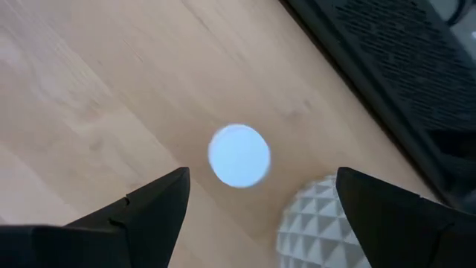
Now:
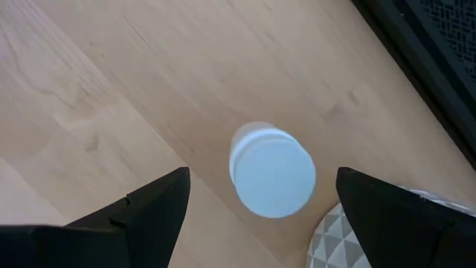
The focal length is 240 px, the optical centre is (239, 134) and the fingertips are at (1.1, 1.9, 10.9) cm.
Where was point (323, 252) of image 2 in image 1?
[298, 227]
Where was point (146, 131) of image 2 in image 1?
[144, 134]
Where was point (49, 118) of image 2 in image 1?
[59, 122]
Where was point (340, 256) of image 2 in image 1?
[312, 227]
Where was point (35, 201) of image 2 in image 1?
[45, 193]
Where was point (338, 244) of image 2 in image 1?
[312, 218]
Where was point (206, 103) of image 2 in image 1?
[191, 110]
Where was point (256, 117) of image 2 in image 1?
[232, 120]
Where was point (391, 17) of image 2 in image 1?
[331, 44]
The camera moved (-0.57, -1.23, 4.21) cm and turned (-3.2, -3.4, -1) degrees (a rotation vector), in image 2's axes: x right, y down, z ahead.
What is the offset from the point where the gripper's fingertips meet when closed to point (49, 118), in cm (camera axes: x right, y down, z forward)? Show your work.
In image 1: (59, 122)
Lens distortion: small
With the camera's turn undone = (59, 122) rotated by (3.2, 3.4, 1) degrees = (80, 106)
Shift in x = 80 − 49 = 31 px
Pixels from centre = 80 − 239 = -159 px
Depth = (focal length × move right − pixels from centre × move ahead) / shift = (240 × (-0.57) − (-159) × 4.21) / 31 = (-136.8 − (-669.39)) / 31 = 532.59 / 31 = 17.2 cm
Right of the camera ≈ -13.8 cm
Down from the camera ≈ -1.2 cm
From the fingertips = (right, down, depth) − fingertips = (-13.8, -1.2, 17.2) − (1.1, 1.9, 10.9) = (-14.9, -3.1, 6.3) cm
Between the fingers? no
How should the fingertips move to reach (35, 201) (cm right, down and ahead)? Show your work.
In image 1: (45, 193)
Lens distortion: small
With the camera's turn undone = (45, 193) rotated by (3.2, 3.4, 1) degrees = (69, 174)
Shift in x = 69 − 35 = 34 px
Pixels from centre = 69 − 239 = -170 px
Depth = (focal length × move right − pixels from centre × move ahead) / shift = (240 × (-0.57) − (-170) × 4.21) / 34 = (-136.8 − (-715.7)) / 34 = 578.9 / 34 = 17.0 cm
Right of the camera ≈ -14.6 cm
Down from the camera ≈ 4.8 cm
From the fingertips = (right, down, depth) − fingertips = (-14.6, 4.8, 17.0) − (1.1, 1.9, 10.9) = (-15.7, 2.9, 6.1) cm
Between the fingers? no
